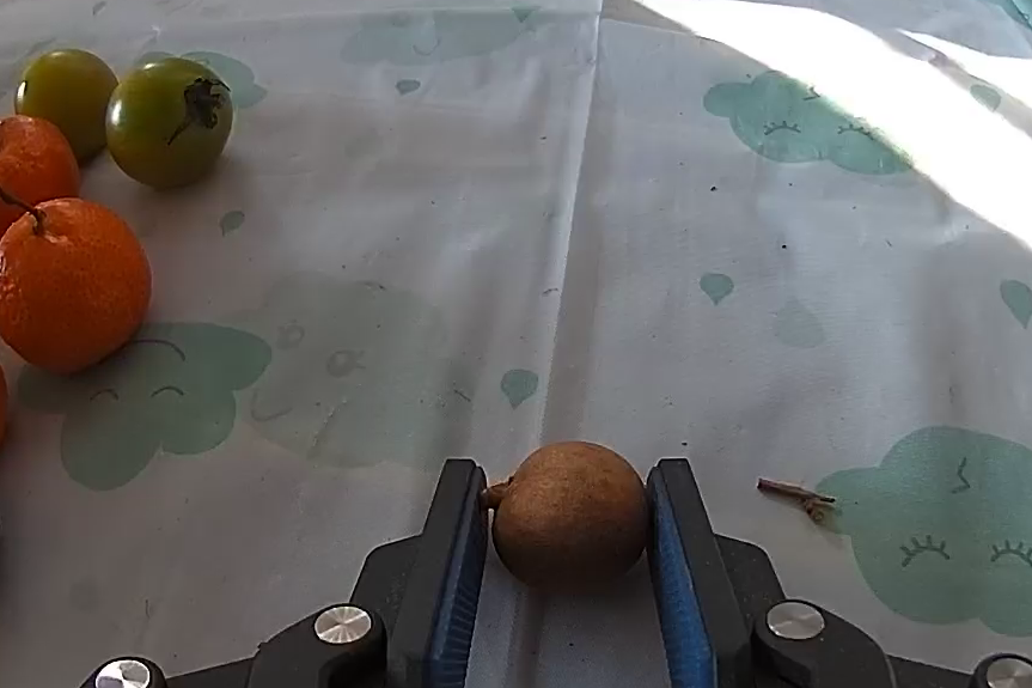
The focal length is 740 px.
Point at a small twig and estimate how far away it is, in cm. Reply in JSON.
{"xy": [799, 495], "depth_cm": 12.8}
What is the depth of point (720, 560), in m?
0.088
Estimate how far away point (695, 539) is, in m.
0.093
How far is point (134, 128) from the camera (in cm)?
16.6
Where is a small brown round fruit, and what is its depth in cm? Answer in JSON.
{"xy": [571, 529], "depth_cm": 10.3}
